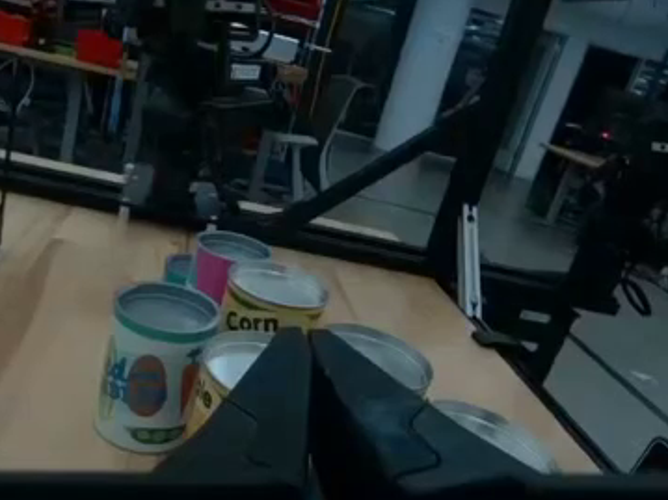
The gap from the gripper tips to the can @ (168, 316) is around 25.1cm.
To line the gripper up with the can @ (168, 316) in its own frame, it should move 6.5cm to the left and 9.7cm down.
